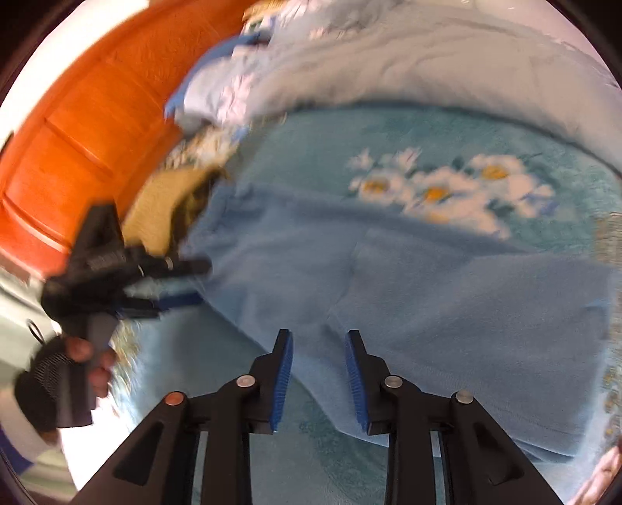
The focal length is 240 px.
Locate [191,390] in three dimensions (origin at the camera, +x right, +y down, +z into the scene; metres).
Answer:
(-0.133, 0.126, 0.211)

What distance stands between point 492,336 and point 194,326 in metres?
0.286

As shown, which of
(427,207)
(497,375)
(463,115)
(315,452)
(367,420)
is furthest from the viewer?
(463,115)

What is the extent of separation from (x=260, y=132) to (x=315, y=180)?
218 millimetres

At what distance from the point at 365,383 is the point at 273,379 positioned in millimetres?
35

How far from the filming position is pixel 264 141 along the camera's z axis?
1.175 ft

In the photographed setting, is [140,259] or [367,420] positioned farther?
[140,259]

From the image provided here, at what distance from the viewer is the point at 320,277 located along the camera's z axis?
207 mm

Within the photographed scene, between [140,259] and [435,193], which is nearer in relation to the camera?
[140,259]

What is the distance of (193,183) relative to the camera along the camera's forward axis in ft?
0.981

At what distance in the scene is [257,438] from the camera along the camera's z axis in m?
0.165

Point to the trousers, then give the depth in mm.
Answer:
[447, 287], 157 mm

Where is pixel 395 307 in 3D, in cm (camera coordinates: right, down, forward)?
(5.9, 2.5, 16.9)

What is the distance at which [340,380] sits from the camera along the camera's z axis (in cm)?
16.0

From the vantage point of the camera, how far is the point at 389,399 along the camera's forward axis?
7.3cm

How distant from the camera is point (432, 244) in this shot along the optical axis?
0.175m

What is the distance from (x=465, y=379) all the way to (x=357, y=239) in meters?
0.144

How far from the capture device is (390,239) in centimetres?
19.3

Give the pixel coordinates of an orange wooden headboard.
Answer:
(85, 128)
